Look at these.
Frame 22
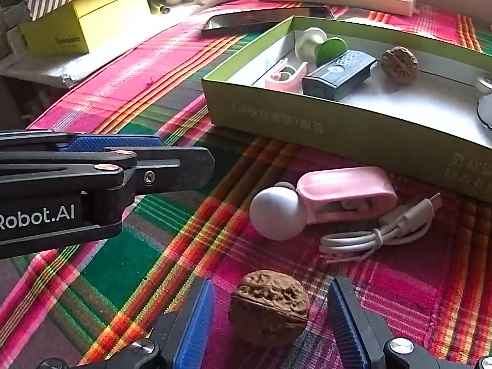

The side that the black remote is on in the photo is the right.
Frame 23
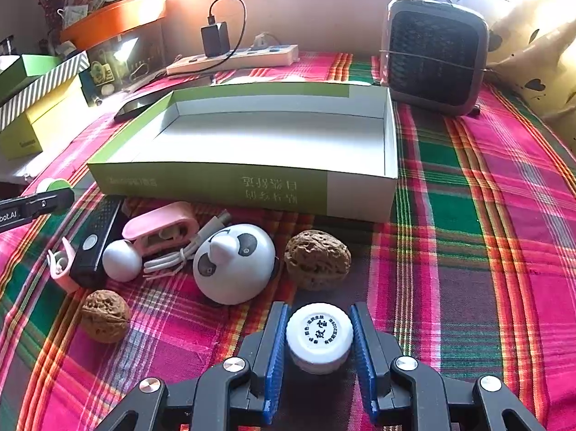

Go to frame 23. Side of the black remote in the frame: left.
